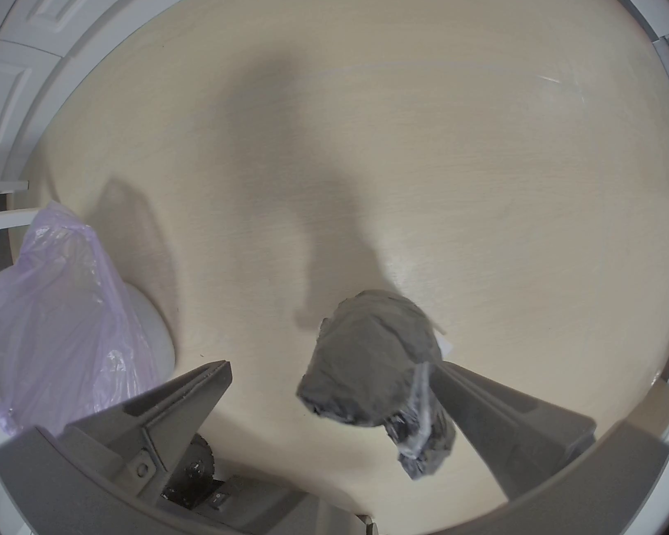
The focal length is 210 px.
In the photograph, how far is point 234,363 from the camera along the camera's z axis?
9.99 inches

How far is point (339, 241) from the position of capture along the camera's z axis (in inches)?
8.23

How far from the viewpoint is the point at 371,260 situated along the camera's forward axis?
212mm

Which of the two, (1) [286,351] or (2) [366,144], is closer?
(2) [366,144]

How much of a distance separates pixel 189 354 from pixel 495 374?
0.442 metres

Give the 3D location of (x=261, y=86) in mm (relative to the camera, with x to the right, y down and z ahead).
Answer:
(-75, -190, 173)

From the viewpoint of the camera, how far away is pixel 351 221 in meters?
0.204

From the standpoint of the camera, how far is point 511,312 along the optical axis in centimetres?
22.1

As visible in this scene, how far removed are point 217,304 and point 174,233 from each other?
4.06 inches

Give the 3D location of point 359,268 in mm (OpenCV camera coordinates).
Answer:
(25, 1, 215)

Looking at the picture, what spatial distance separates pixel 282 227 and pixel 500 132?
25.9 centimetres

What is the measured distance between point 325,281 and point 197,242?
15.4cm

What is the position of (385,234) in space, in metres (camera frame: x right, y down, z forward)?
(0.050, -0.033, 0.205)

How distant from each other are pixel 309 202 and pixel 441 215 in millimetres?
132

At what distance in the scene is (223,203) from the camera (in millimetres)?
205

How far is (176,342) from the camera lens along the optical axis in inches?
10.14

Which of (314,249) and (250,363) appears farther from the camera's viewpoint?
(250,363)

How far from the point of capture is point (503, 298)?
217 mm

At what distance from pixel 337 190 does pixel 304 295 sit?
0.368 ft

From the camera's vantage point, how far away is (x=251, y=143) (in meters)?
0.189

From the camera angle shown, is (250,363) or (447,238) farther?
(250,363)
